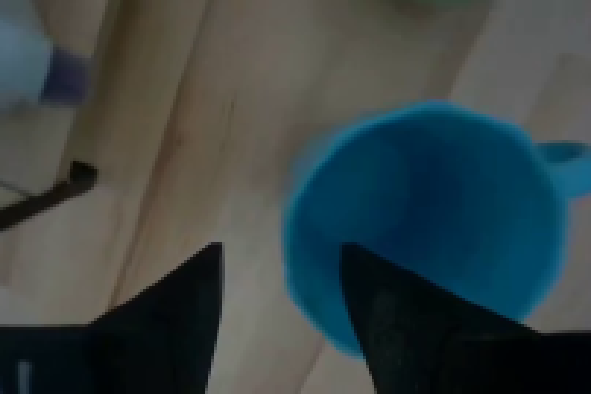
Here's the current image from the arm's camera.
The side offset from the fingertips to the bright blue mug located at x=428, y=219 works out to 7.4 centimetres to the right.
